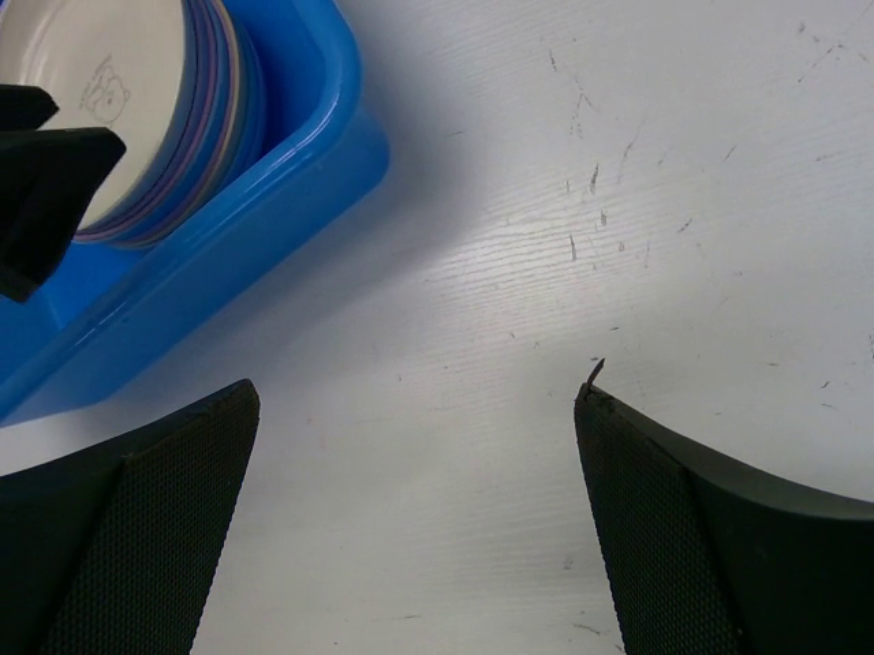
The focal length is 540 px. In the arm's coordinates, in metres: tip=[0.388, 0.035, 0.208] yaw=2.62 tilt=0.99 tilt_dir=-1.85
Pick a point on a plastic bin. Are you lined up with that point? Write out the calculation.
Plastic bin: at (114, 307)
Where the gripper would land if lowered straight down: (533, 381)
Offset right in the image ≈ -0.202 m
Offset up in the image ≈ 0.038 m
Image right, in the arm's axes = (cos(yaw), sin(yaw)) = (cos(2.62), sin(2.62)) = (-0.867, 0.498)
Image up, in the arm's axes = (-sin(yaw), cos(yaw)) = (-0.498, -0.867)
Move = offset right × image right + offset up × image up = -0.202 × (-0.867, 0.498) + 0.038 × (-0.498, -0.867) = (0.156, -0.134) m
New position = tip + move = (0.388, 0.035) + (0.156, -0.134) = (0.544, -0.099) m
Length of the move = √(0.156² + (-0.134)²) = 0.206 m
Lined up (within 0.02 m)? 0.206 ≥ 0.02, so no
